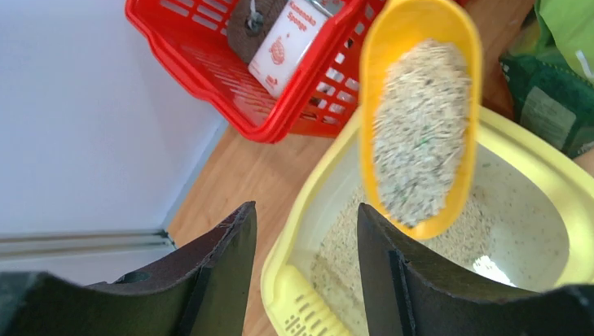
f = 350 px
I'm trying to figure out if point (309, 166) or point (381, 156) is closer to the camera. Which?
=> point (381, 156)
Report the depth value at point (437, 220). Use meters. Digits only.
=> 0.170
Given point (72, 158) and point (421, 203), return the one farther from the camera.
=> point (72, 158)
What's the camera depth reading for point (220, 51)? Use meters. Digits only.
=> 0.519
